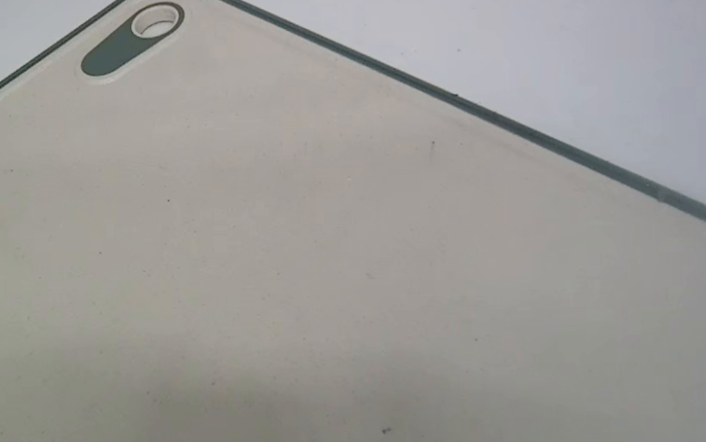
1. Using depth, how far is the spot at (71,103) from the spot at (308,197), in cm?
I'd say 14.1cm.
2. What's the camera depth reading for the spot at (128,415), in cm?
Its depth is about 18.4cm.
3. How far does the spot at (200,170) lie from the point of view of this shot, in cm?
The spot at (200,170) sits about 24.4cm away.
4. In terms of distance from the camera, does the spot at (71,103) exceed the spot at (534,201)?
yes
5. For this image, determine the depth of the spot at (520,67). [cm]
The camera is 27.7cm from the spot at (520,67).
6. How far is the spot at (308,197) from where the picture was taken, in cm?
Roughly 23.4cm.
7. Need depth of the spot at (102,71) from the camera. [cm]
It's 28.8cm away.
